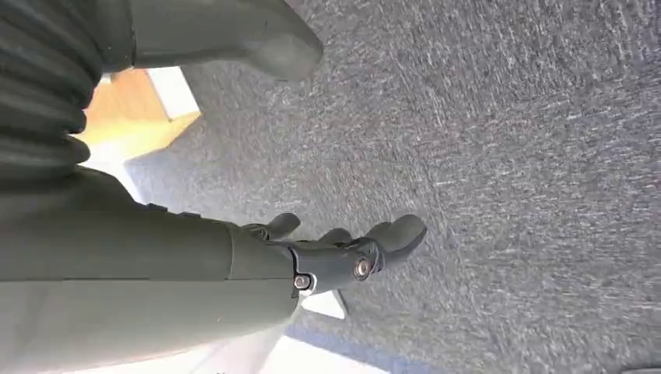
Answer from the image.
the surface at (220, 136) z distance from camera: 42.5 inches
the surface at (323, 127) distance from viewpoint: 31.0 inches
real distance the surface at (639, 145) to the surface at (344, 47): 19.3 inches
less depth (the surface at (617, 322) vs the surface at (639, 145)): The surface at (639, 145)
